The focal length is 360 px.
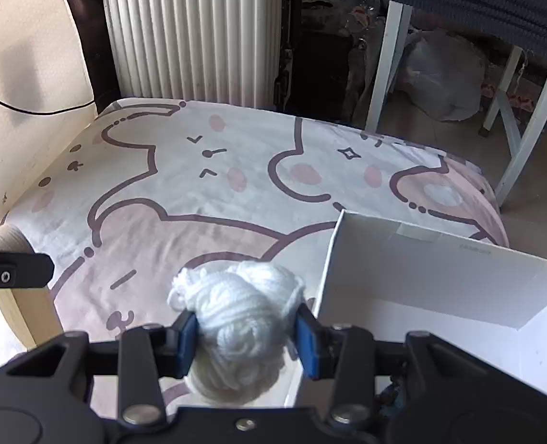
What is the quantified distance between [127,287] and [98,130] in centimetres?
35.9

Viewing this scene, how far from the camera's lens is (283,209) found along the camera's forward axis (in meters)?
0.46

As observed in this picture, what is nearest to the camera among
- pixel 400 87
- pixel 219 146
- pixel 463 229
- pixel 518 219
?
pixel 463 229

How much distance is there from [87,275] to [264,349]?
33.3 cm

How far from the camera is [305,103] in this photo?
863 mm

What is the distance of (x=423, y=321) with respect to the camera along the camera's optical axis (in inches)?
13.90

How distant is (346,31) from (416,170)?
49.3 centimetres

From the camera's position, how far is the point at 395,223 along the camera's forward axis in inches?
11.27

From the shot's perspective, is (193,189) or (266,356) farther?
(193,189)

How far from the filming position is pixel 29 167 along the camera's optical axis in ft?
1.63

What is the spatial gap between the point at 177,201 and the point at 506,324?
1.452 ft

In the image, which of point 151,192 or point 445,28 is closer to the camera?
point 151,192

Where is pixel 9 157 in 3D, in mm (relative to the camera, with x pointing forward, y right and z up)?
(447, -414, 105)

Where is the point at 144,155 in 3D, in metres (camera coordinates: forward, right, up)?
(0.527, -0.200, 0.105)

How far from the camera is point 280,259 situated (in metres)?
0.40

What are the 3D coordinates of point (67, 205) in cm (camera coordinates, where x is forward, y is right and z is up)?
(45.0, -29.2, 2.4)

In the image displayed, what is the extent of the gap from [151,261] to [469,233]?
0.42 metres

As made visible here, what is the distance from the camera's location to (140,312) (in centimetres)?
34.7

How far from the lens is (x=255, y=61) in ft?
1.91

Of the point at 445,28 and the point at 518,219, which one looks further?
the point at 445,28

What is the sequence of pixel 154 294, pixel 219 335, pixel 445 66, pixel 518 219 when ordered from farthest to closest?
1. pixel 445 66
2. pixel 518 219
3. pixel 154 294
4. pixel 219 335

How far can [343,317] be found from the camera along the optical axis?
0.35m

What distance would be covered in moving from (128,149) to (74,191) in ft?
0.38
